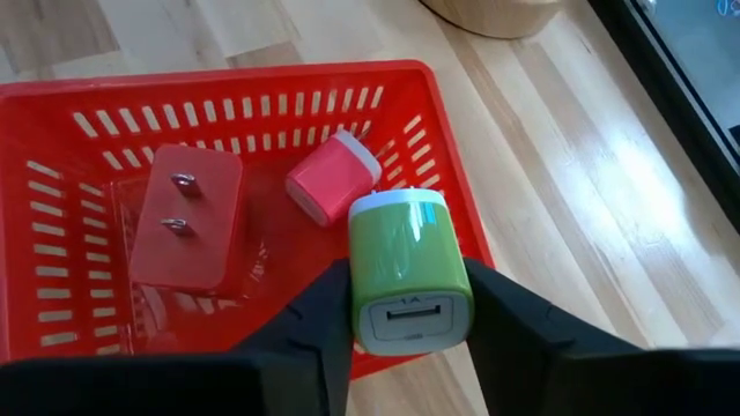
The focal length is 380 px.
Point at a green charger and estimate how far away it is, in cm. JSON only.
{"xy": [409, 277], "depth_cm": 8.1}
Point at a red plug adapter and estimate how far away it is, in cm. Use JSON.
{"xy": [185, 225], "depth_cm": 11.6}
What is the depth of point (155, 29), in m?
0.189
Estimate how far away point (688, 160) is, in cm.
27.0
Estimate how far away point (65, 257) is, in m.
0.126
